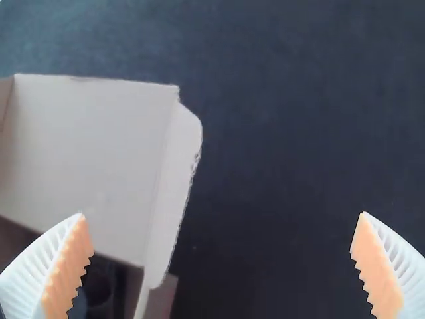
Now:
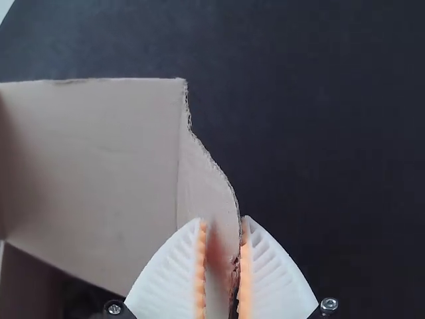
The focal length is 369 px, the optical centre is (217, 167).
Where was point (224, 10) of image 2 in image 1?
[186, 39]
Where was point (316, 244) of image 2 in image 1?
[251, 232]
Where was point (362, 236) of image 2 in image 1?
[291, 227]
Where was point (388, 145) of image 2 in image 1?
[314, 157]
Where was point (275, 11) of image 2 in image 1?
[229, 44]
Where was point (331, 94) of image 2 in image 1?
[268, 114]
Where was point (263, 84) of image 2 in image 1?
[213, 103]
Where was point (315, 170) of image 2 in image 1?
[252, 173]
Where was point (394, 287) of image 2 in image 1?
[319, 270]
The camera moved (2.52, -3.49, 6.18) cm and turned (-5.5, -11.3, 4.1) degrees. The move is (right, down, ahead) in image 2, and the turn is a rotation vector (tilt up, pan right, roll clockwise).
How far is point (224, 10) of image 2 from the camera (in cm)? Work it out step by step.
In image 1: (186, 39)
Lens distortion: too large to triangulate
Depth ≈ 36.0 cm
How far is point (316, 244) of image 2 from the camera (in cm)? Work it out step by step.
In image 1: (251, 232)
Lens distortion: too large to triangulate
Depth ≈ 26.4 cm
